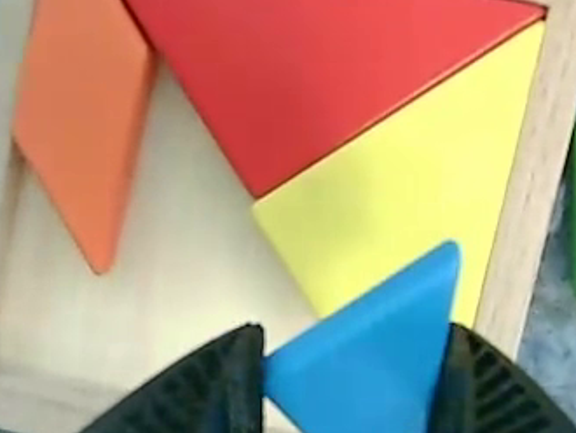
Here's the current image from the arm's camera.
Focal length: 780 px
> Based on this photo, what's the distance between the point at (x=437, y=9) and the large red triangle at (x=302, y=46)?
2.7cm
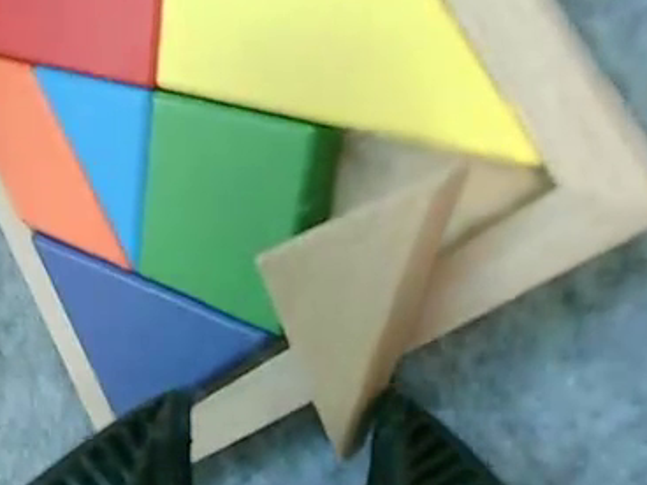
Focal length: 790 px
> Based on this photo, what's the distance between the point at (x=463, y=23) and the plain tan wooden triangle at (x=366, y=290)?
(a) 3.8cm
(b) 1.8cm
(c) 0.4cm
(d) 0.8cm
a
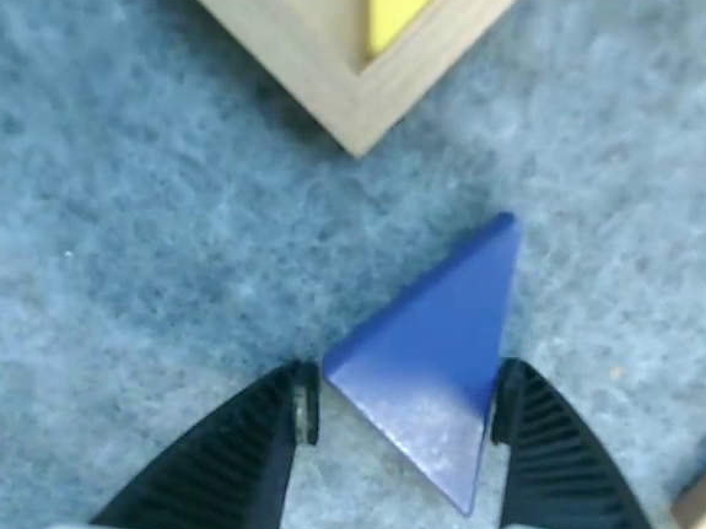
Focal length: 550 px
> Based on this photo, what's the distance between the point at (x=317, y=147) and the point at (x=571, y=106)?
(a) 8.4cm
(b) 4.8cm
b
